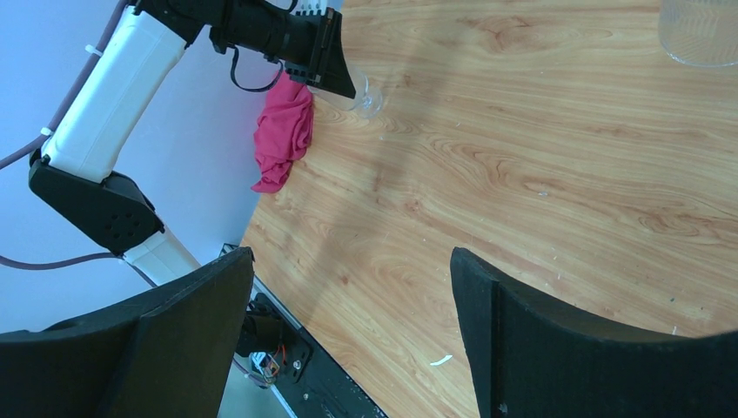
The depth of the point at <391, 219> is 58.5 cm.
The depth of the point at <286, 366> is 65.8 cm.
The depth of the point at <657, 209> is 36.5 cm.
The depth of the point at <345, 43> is 78.3 cm.
